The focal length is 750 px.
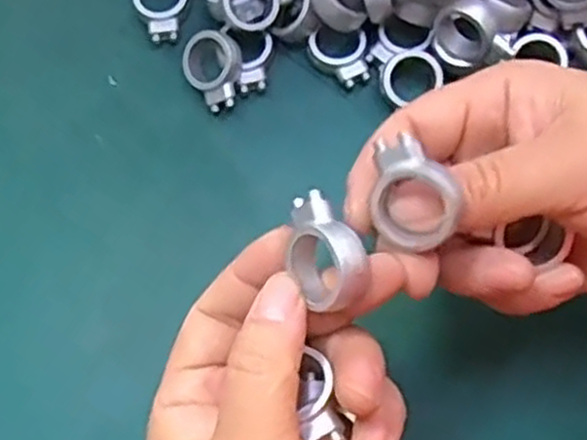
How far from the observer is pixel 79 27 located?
348 mm

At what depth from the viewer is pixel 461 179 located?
22.4cm

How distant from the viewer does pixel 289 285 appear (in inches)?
8.67

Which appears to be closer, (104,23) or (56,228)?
(56,228)

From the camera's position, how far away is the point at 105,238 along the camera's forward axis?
31.5 cm

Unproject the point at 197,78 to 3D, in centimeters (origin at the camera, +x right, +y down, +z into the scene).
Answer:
(-4.3, -6.3, 33.2)

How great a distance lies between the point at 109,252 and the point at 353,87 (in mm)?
130

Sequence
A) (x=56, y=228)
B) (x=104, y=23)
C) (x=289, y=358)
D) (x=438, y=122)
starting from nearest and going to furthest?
(x=289, y=358) → (x=438, y=122) → (x=56, y=228) → (x=104, y=23)

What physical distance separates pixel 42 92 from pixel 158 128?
0.056 m

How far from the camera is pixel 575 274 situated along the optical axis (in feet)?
0.775

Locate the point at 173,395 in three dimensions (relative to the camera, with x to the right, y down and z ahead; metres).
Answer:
(-0.037, 0.054, 0.230)

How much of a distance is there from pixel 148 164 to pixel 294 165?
0.063m

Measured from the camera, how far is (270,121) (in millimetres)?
334

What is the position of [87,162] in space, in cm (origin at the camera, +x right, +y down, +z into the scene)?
(-9.0, -2.5, 32.4)

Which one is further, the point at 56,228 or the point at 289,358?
the point at 56,228

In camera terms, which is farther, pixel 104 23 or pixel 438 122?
pixel 104 23

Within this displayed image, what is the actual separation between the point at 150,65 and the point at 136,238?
83 mm

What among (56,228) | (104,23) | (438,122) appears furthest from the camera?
(104,23)

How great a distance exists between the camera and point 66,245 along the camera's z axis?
1.031 ft

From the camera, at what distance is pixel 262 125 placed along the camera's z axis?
0.333 metres

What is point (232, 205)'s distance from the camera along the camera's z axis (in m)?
0.315

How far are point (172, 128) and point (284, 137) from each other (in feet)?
0.163

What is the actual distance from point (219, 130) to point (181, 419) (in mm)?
145
